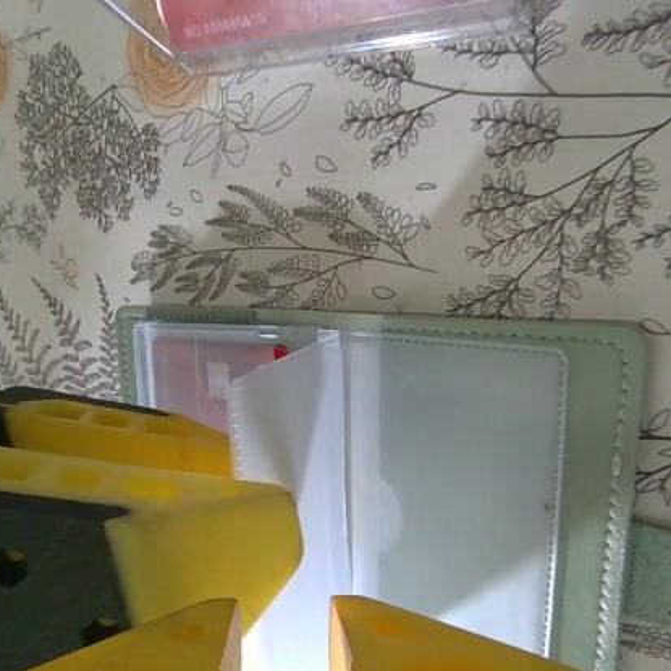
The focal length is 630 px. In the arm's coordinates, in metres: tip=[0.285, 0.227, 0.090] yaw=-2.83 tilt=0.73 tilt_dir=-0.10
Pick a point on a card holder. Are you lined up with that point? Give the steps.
Card holder: at (595, 484)
Where the gripper would land if it went straight down: (474, 498)
Error right in the picture ≈ 0.026 m
Error up in the picture ≈ 0.008 m
Picture right, in the arm's axes = (cos(yaw), sin(yaw)) = (cos(-2.83), sin(-2.83)) = (-0.952, -0.307)
Picture up, in the arm's axes = (-sin(yaw), cos(yaw)) = (0.307, -0.952)
Move = error right × picture right + error up × picture up = 0.026 × (-0.952, -0.307) + 0.008 × (0.307, -0.952) = (-0.022, -0.016) m
New position = tip + move = (0.285, 0.227) + (-0.022, -0.016) = (0.263, 0.211) m
Length of the move = √((-0.022)² + (-0.016)²) = 0.027 m
Lined up (within 0.02 m)? 0.027 ≥ 0.02, so no
